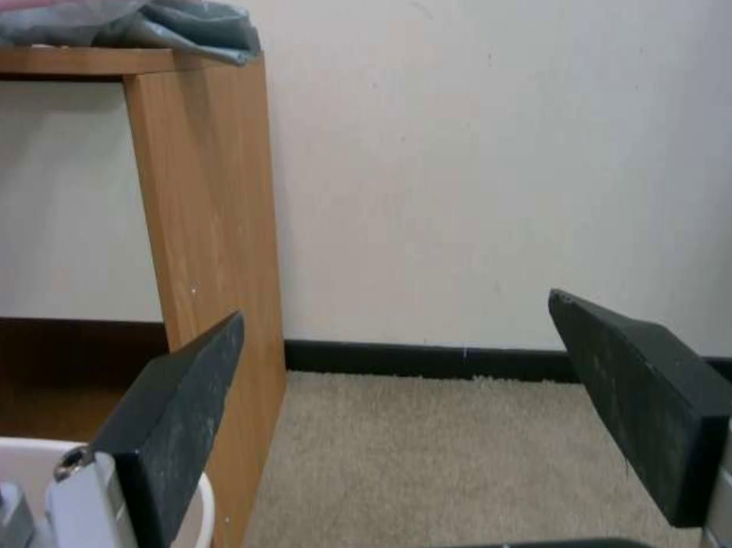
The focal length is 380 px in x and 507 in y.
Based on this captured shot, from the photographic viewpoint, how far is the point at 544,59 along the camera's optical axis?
61.2cm

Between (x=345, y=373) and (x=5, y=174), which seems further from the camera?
(x=345, y=373)

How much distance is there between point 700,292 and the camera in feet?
2.44

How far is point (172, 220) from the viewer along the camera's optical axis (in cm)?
32.7

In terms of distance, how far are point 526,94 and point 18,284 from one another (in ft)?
2.28

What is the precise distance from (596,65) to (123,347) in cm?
90.0

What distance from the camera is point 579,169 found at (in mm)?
667

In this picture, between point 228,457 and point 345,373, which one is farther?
point 345,373

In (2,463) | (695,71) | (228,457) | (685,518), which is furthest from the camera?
(695,71)

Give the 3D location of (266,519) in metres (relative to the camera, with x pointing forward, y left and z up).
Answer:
(0.531, 0.140, -0.262)

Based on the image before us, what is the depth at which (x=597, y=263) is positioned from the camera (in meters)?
0.73

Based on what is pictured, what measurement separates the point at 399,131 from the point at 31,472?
22.22 inches

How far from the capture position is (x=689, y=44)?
1.974 ft

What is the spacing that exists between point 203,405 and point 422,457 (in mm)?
580

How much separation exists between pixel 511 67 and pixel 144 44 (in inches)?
21.09

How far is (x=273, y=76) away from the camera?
0.62 metres

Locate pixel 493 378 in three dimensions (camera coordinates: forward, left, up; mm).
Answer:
(782, -267, -163)

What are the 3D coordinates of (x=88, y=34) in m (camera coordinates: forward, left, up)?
(0.284, 0.211, 0.137)

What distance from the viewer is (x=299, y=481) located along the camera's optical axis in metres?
0.58

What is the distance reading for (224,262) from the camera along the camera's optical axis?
0.43 meters

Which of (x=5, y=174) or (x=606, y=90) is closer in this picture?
(x=5, y=174)

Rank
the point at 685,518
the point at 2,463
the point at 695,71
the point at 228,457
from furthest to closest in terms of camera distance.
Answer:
the point at 695,71
the point at 228,457
the point at 2,463
the point at 685,518

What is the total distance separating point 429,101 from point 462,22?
10.1 cm
